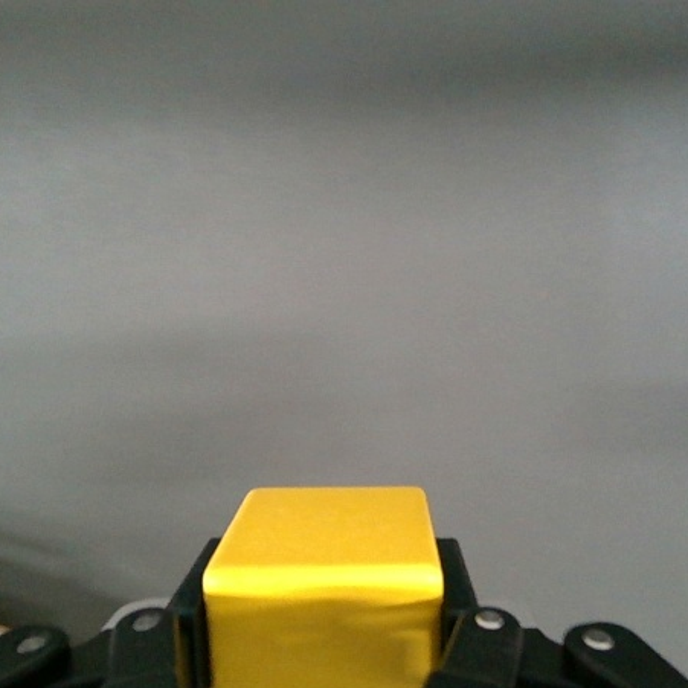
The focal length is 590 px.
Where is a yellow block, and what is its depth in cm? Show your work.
Location: (322, 580)
Opposite edges: (208, 609), (440, 609)
Apparent span = 440 − 208 = 232 px
Physical span ≈ 4.7 cm
Distance from the camera = focal length × physical span / apparent span = 590 × 4.7 / 232 = 12.0 cm
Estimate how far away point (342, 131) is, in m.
0.425
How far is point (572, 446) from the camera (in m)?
0.477
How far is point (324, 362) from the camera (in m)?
0.474
